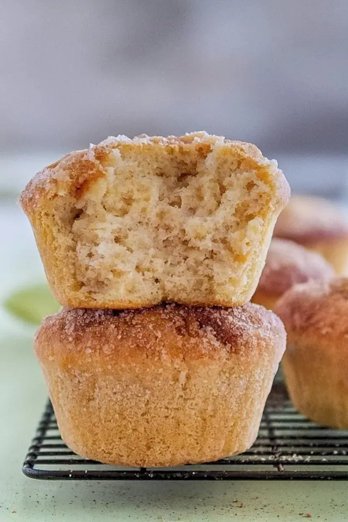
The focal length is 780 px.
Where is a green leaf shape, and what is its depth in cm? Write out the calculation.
Location: (31, 303)
Opposite edges: (4, 305), (56, 301)
Size in pixels = √((56 − 4)² + (305 − 301)²) = 52 px
Real size ≈ 2.3 cm
Distance from the camera = focal length × real size / size in pixels = 780 × 2.3 / 52 = 34.5 cm
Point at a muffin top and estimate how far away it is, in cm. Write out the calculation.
Location: (160, 332)
Opposite edges: (37, 334), (284, 330)
Size in pixels = √((284 − 37)² + (334 − 330)²) = 247 px
Real size ≈ 6.1 cm
Distance from the camera = focal length × real size / size in pixels = 780 × 6.1 / 247 = 19.3 cm
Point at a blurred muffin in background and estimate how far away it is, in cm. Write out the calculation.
Location: (288, 270)
Opposite edges: (252, 298), (316, 252)
Size in pixels = √((316 − 252)² + (298 − 252)²) = 79 px
Real size ≈ 3.1 cm
Distance from the camera = focal length × real size / size in pixels = 780 × 3.1 / 79 = 30.6 cm
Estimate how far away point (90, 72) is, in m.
0.368
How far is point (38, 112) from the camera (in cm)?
37.7
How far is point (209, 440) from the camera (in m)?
0.198
